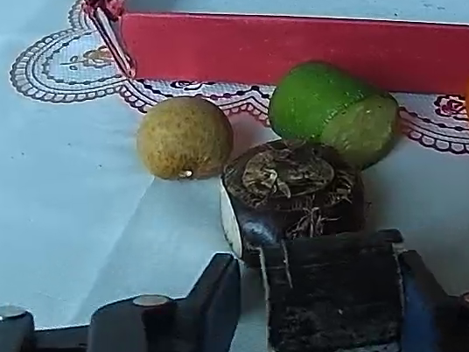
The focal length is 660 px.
- the longan width, estimated: 0.03 m
- camera range to the longan: 0.20 m
- the red tray camera distance: 0.23 m
